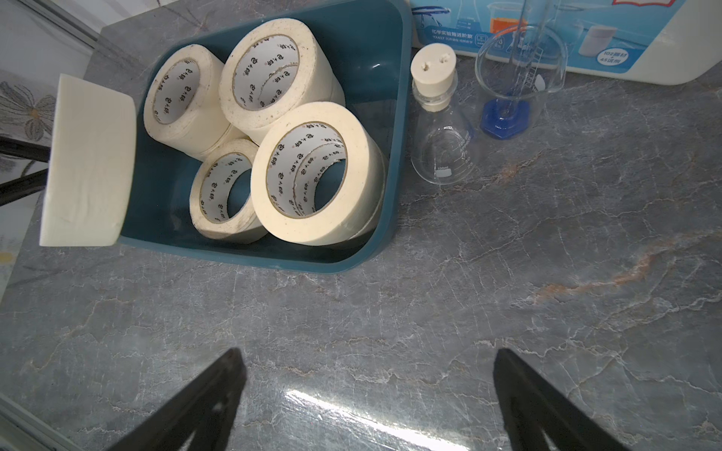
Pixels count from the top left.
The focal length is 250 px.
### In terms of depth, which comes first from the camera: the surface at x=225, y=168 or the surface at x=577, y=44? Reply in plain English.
It's the surface at x=577, y=44.

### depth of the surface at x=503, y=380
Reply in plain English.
Somewhere near 96 mm.

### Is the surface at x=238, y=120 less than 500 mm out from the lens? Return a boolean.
True

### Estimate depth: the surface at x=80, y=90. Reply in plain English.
Estimated at 168 mm.

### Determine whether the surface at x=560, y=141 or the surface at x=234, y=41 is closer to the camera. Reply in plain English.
The nearer one is the surface at x=560, y=141.

